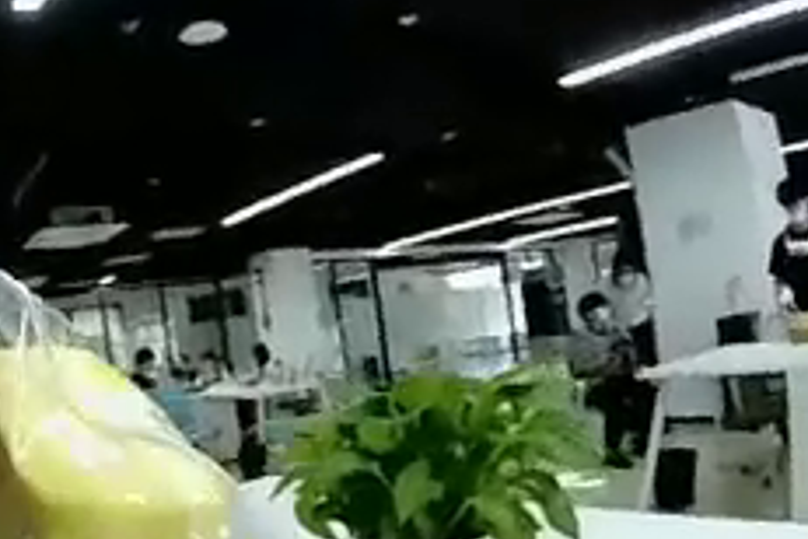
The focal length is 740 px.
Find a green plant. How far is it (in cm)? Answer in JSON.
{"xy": [428, 463], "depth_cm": 75.6}
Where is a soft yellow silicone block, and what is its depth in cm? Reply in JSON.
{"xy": [89, 505], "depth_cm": 12.6}
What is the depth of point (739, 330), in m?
4.34
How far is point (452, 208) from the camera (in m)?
5.58
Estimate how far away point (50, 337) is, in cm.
17.1
